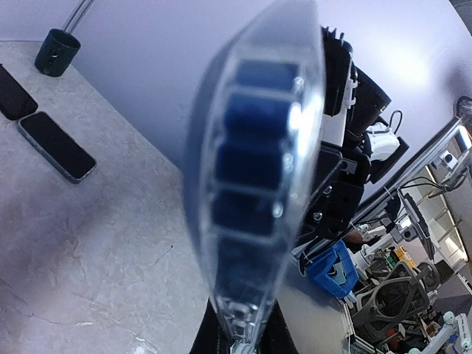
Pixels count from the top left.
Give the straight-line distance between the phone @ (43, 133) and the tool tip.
41.6 centimetres, roughly.
